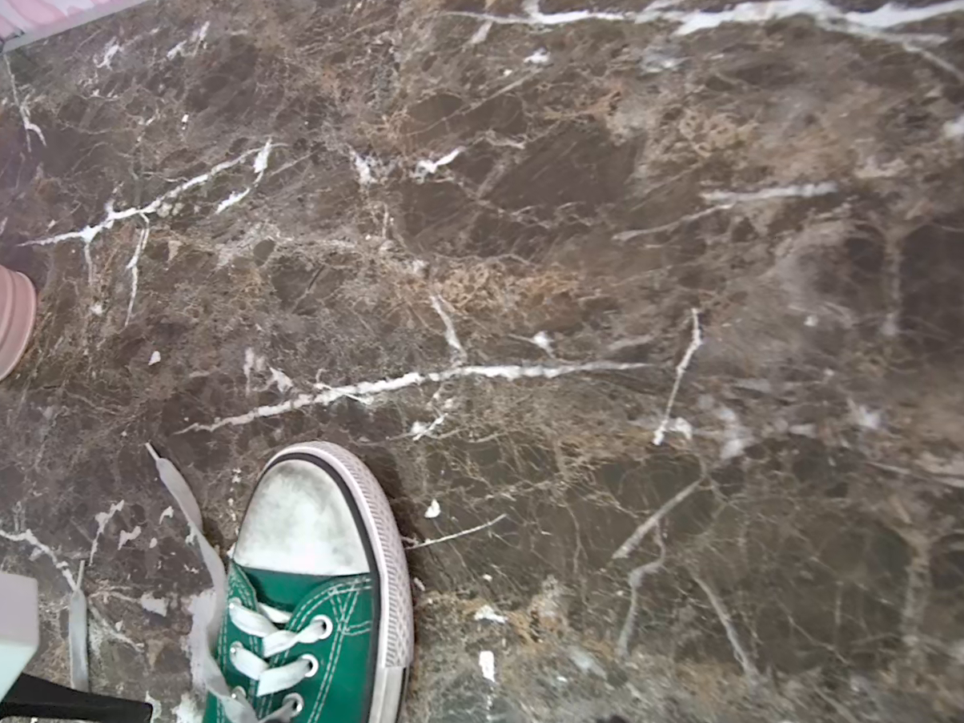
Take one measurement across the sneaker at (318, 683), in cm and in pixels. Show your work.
Physical size ≈ 8.5 cm
Edge pixels: (216, 663), (399, 700)
Size in pixels = √((399 - 216)² + (700 - 663)²) = 187 px
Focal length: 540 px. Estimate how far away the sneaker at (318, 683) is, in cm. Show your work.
Depth = focal length × physical size / size in pixels = 540 × 8.5 / 187 = 24.5 cm
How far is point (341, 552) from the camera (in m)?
0.231
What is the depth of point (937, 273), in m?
0.191
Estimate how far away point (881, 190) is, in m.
0.203
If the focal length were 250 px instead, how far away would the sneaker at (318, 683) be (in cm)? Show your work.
Depth = focal length × physical size / size in pixels = 250 × 8.5 / 187 = 11.4 cm
